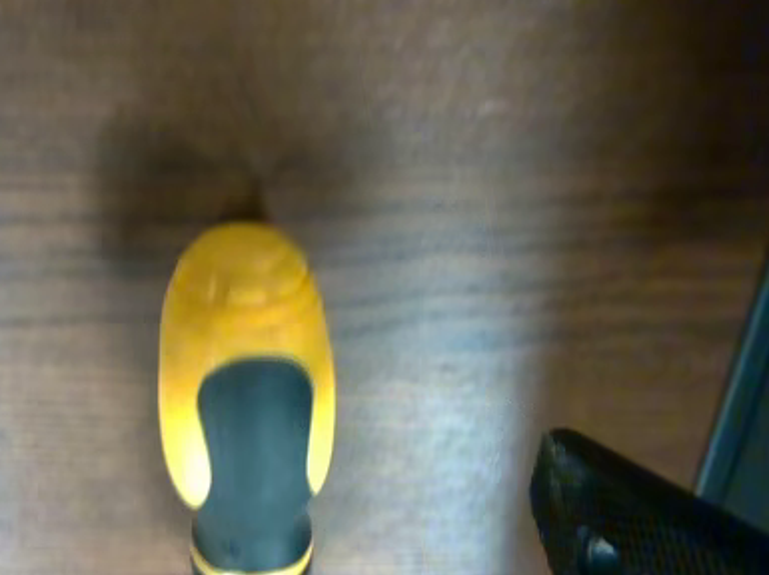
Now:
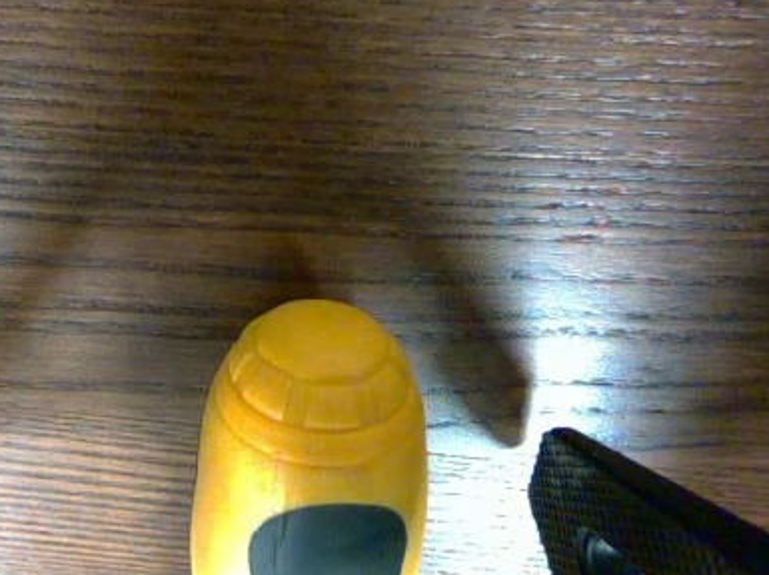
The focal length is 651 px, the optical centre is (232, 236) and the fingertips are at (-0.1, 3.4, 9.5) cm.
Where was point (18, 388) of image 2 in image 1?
[22, 327]
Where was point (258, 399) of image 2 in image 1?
[194, 292]
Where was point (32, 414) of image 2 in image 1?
[34, 348]
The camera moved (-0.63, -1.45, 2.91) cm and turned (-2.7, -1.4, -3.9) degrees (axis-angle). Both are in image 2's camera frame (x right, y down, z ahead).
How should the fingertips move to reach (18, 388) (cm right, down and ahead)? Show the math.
In image 1: (22, 327)
Lens distortion: small
With the camera's turn undone = (22, 327) rotated by (2.7, 1.4, 3.9) degrees = (36, 282)
Disparity in y = 282 - 388 = -106 px
Pixels from centre = 282 - 236 = 46 px
Depth = (focal length * move down - pixels from centre * move ahead) / disparity = (651 * (-1.45) - 46 * 2.91) / (-106) = (-943.95 - 133.86) / (-106) = -1077.81 / (-106) = 10.2 cm
Right of the camera = (x - centre x) * depth / focal length = (18 - 232) * 10.2 / 651 = -3.4 cm
Down from the camera = (y - centre y) * depth / focal length = (388 - 236) * 10.2 / 651 = 2.4 cm
From the fingertips = (right, down, depth) - fingertips = (-3.4, 2.4, 10.2) - (-0.1, 3.4, 9.5) = (-3.3, -1.0, 0.7) cm
Is that point where the fingertips would close? maybe
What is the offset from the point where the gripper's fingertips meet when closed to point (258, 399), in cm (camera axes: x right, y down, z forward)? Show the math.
In image 1: (194, 292)
Lens distortion: small
With the camera's turn undone = (194, 292) rotated by (2.7, 1.4, 3.9) degrees = (207, 259)
Disparity in y = 259 - 399 = -140 px
Pixels from centre = 259 - 236 = 23 px
Depth = (focal length * move down - pixels from centre * move ahead) / disparity = (651 * (-1.45) - 23 * 2.91) / (-140) = (-943.95 - 66.93) / (-140) = -1010.88 / (-140) = 7.2 cm
Right of the camera = (x - centre x) * depth / focal length = (258 - 232) * 7.2 / 651 = 0.3 cm
Down from the camera = (y - centre y) * depth / focal length = (399 - 236) * 7.2 / 651 = 1.8 cm
From the fingertips = (right, down, depth) - fingertips = (0.3, 1.8, 7.2) - (-0.1, 3.4, 9.5) = (0.4, -1.6, -2.3) cm
Is that point where the fingertips would close? no
